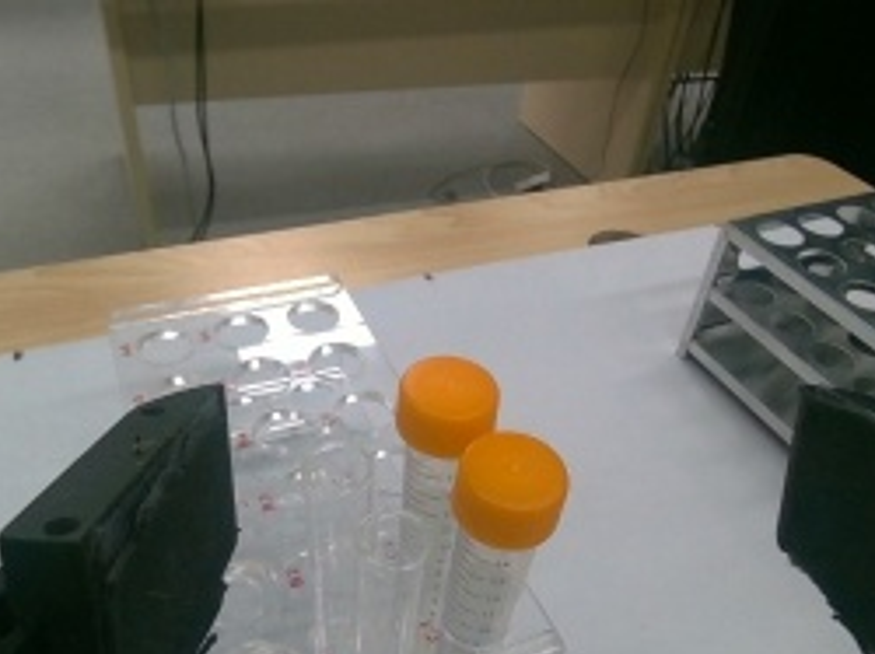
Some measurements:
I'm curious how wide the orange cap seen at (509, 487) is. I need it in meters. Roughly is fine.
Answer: Approx. 0.02 m
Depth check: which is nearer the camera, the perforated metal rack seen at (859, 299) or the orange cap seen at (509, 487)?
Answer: The orange cap
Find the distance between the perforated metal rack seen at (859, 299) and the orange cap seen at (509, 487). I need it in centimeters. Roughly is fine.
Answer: Approx. 22 cm
